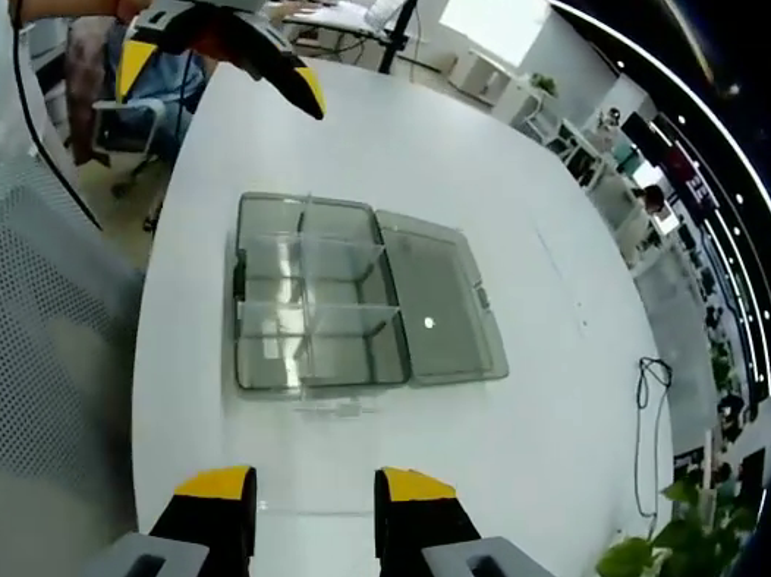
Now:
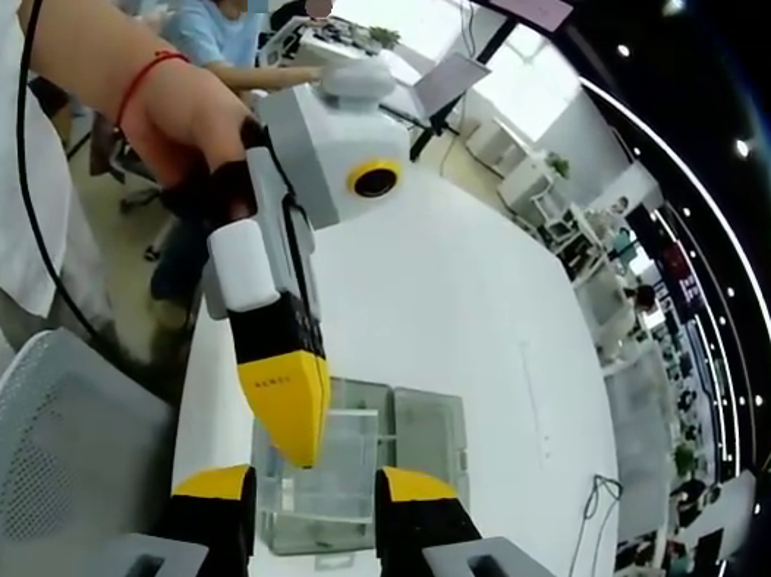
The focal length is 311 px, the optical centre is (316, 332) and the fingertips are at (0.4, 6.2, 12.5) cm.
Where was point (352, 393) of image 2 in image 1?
[324, 211]
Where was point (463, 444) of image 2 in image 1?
[479, 280]
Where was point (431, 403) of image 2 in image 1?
[428, 235]
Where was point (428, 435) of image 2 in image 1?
[432, 272]
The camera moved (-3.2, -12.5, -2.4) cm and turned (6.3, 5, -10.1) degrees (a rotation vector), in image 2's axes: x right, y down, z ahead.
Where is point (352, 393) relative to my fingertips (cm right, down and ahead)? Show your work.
In image 1: (324, 211)
Lens distortion: small
With the camera's turn undone = (324, 211) rotated by (-6.3, -5, 10.1) degrees = (315, 250)
Disparity in y = 250 - 393 = -143 px
Pixels from centre = 250 - 332 = -82 px
Depth = (focal length * move down - pixels from centre * move ahead) / disparity = (311 * (-12.5) - (-82) * (-2.4)) / (-143) = (-3887.5 - 196.8) / (-143) = -4084.3 / (-143) = 28.6 cm
Right of the camera = (x - centre x) * depth / focal length = (352 - 316) * 28.6 / 311 = 3.3 cm
Down from the camera = (y - centre y) * depth / focal length = (393 - 332) * 28.6 / 311 = 5.6 cm
Offset = (right, down, depth) - fingertips = (3.3, 5.6, 28.6) - (0.4, 6.2, 12.5) = (2.9, -0.6, 16.1) cm
Would the fingertips close on that exact spot? no
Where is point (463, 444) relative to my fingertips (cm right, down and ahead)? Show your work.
In image 1: (479, 280)
Lens distortion: too large to triangulate
Depth ~ 32.0 cm
Right of the camera ~ 17.4 cm
Down from the camera ~ 13.2 cm
Offset = (right, down, depth) - fingertips = (17.4, 13.2, 32.0) - (0.4, 6.2, 12.5) = (17.0, 7.0, 19.5) cm
Would the fingertips close on that exact spot? no
